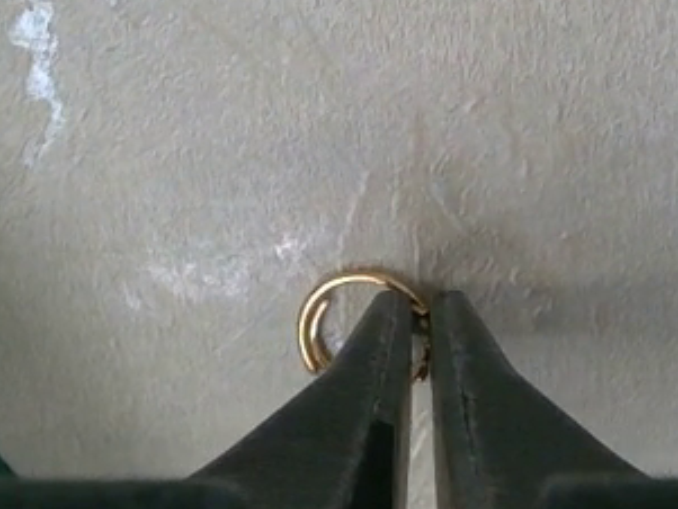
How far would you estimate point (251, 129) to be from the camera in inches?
5.68

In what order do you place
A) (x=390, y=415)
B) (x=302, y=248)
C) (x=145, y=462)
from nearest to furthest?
(x=390, y=415)
(x=302, y=248)
(x=145, y=462)

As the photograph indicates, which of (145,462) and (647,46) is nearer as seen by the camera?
(647,46)

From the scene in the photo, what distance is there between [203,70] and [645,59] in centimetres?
6.2

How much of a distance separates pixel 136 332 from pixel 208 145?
0.115ft

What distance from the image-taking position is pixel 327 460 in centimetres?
8.5

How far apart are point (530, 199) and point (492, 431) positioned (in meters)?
0.059

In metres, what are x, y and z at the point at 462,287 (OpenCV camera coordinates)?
(0.019, 0.005, 0.150)

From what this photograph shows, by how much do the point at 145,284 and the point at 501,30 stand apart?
0.224 feet

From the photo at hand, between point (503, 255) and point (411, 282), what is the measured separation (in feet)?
0.049

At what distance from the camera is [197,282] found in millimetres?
157

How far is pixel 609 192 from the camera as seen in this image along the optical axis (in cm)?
14.0

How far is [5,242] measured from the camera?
15.8 cm

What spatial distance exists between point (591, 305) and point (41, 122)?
8.7cm

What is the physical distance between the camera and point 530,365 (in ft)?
0.506

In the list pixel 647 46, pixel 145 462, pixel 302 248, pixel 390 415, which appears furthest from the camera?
pixel 145 462

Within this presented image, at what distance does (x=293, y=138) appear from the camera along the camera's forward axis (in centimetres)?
14.4

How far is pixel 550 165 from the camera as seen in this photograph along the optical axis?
0.140 m

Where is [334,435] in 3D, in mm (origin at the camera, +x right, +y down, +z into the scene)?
(0, 17, 91)

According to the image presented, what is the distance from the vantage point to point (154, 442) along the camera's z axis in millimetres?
171

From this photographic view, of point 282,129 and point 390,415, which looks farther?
point 282,129

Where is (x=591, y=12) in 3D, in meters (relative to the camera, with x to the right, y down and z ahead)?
(0.034, -0.033, 0.130)

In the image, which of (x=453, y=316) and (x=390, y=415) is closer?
(x=390, y=415)
